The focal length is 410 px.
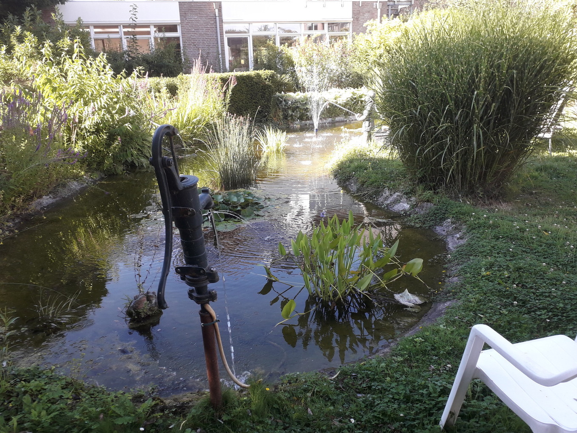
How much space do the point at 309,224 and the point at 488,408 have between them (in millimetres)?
3041

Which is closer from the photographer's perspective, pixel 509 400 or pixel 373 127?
pixel 509 400

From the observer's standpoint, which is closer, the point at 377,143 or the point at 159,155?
the point at 159,155

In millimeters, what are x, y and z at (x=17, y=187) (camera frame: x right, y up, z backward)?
(-3285, 351, -4993)

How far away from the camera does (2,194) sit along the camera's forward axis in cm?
476

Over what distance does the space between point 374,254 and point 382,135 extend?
215 inches

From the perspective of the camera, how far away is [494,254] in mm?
3492

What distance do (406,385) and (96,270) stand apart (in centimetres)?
291

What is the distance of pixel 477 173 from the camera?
4.75 meters

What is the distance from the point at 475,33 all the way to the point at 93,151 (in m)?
5.97

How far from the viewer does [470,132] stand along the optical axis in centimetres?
454

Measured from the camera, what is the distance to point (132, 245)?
4.31 metres

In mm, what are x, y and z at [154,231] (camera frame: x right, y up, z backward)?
(-1520, -164, -4674)

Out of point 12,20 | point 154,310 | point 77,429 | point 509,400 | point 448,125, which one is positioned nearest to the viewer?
point 509,400

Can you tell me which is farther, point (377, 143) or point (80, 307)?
point (377, 143)

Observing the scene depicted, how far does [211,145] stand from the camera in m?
7.59

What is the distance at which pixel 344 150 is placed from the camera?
788 centimetres

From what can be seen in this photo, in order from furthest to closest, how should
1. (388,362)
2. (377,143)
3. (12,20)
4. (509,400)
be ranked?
(12,20)
(377,143)
(388,362)
(509,400)

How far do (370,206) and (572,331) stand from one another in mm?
3221

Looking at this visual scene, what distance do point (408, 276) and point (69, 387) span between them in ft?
8.57

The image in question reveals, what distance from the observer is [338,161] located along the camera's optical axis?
287 inches

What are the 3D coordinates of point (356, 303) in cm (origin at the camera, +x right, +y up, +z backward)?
(52, -67, -318)

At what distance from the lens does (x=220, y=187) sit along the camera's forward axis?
6.15 meters
